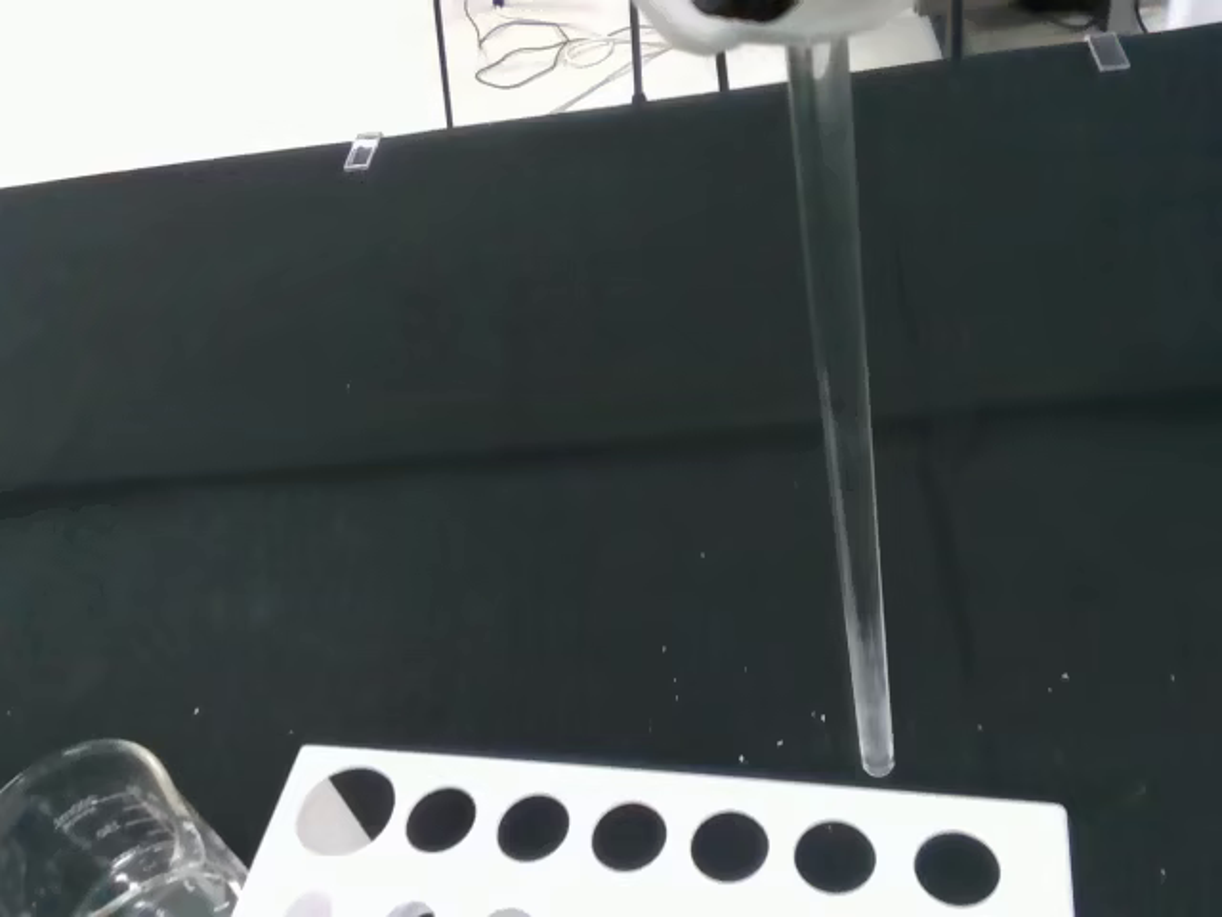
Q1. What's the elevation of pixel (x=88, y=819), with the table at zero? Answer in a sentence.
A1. Its height is 0.067 metres.

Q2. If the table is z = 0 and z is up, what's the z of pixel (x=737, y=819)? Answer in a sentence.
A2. Its height is 0.082 metres.

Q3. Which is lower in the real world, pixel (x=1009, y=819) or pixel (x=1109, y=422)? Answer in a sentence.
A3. It's pixel (x=1109, y=422).

